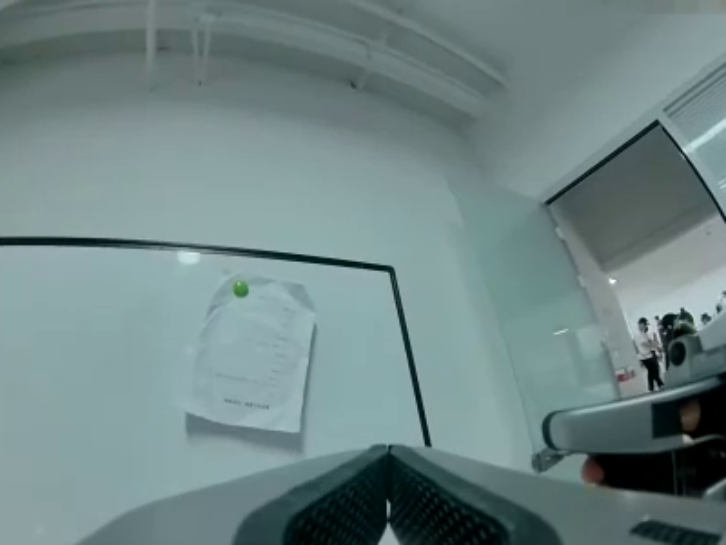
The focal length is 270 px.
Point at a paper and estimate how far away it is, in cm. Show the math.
Pixel: (251, 360)
Edges: (193, 344), (309, 359)
Apparent size = √((309 − 193)² + (359 − 344)²) = 117 px
Actual size ≈ 21.6 cm
Distance = focal length × actual size / apparent size = 270 × 21.6 / 117 = 49.8 cm
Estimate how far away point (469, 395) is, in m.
1.051
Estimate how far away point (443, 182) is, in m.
1.680
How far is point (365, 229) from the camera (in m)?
1.180
